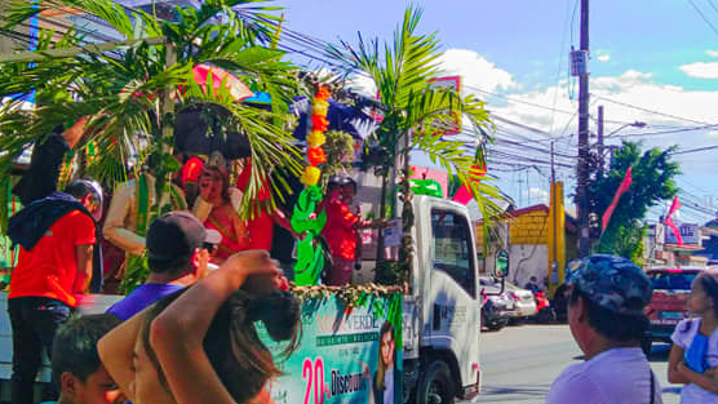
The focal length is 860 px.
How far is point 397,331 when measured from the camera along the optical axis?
23.3 ft

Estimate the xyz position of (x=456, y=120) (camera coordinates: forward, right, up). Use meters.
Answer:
(7.98, 0.91, 0.76)

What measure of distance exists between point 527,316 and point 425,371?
20.1m

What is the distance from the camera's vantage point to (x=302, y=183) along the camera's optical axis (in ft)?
22.9

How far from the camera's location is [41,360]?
528cm

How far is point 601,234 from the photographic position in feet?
98.8

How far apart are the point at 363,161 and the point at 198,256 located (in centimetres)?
444

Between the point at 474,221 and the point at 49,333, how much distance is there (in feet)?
18.9

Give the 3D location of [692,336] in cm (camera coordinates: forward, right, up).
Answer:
(519, 202, -81)

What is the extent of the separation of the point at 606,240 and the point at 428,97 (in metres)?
25.5

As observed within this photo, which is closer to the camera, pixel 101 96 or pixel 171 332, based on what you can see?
pixel 171 332

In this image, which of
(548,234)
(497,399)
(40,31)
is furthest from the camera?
(548,234)

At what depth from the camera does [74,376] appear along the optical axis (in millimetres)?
2541

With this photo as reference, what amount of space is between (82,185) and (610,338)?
3.61m

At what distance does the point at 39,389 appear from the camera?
5.34 m

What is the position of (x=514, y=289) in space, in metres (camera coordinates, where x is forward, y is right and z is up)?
(25.53, 4.63, -2.61)

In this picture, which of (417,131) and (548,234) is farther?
(548,234)

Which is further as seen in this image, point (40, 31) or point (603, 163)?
point (603, 163)

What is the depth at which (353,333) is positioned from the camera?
6.49m

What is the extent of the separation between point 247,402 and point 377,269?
5.06 m

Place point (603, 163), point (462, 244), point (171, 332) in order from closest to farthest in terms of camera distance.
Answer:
point (171, 332)
point (462, 244)
point (603, 163)

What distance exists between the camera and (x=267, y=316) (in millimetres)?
2312

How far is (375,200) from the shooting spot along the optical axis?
851 cm
